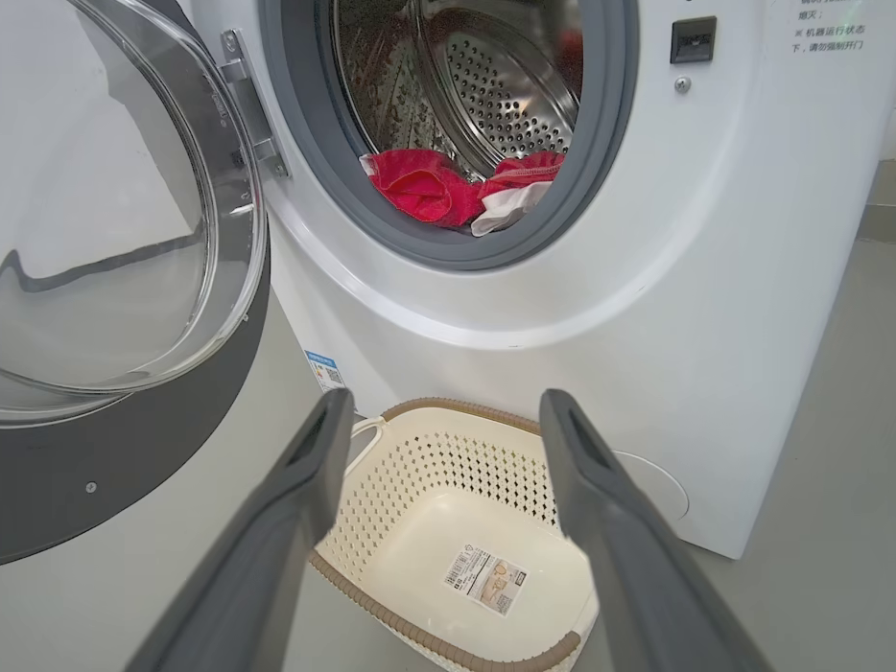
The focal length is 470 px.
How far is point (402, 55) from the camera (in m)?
0.702
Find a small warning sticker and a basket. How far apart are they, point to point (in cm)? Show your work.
Small warning sticker: at (484, 577), depth ≈ 53.5 cm
Basket: at (446, 550), depth ≈ 57.3 cm
Gap across the image ≈ 4.5 cm
Depth gap = 57.3 - 53.5 = 3.8 cm
Total distance = √(gap across the image² + depth gap²) = √(4.5² + 3.8²) = 5.9 cm
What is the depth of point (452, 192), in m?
0.512
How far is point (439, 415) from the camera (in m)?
0.575
